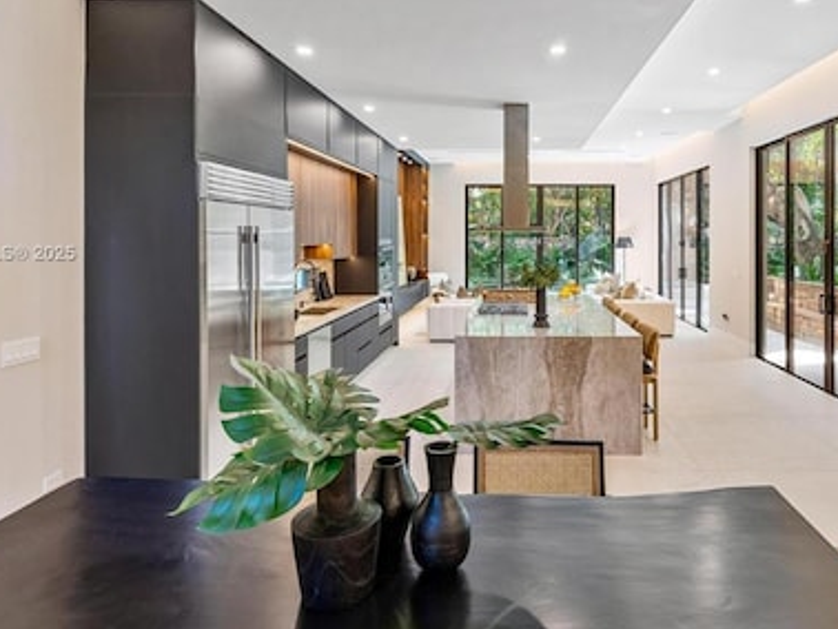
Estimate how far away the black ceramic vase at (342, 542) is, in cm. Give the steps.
Opposite edges: (347, 454), (347, 607)
Actual size ≈ 31.7 cm
Size in the image = 607 - 454 = 153 px
Focal length ≈ 590 px
Distance from the camera = focal length * actual size / size in the image = 590 * 31.7 / 153 = 122.2 cm
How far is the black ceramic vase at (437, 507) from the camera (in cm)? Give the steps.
Opposite edges: (440, 440), (439, 575)
Actual size ≈ 30.3 cm
Size in the image = sqrt((440 - 439)^2 + (575 - 440)^2) = 135 px
Distance from the camera = focal length * actual size / size in the image = 590 * 30.3 / 135 = 132.4 cm
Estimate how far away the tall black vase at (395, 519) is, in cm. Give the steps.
Opposite edges: (376, 458), (399, 569)
Actual size ≈ 26.5 cm
Size in the image = sqrt((399 - 376)^2 + (569 - 458)^2) = 113 px
Distance from the camera = focal length * actual size / size in the image = 590 * 26.5 / 113 = 138.4 cm
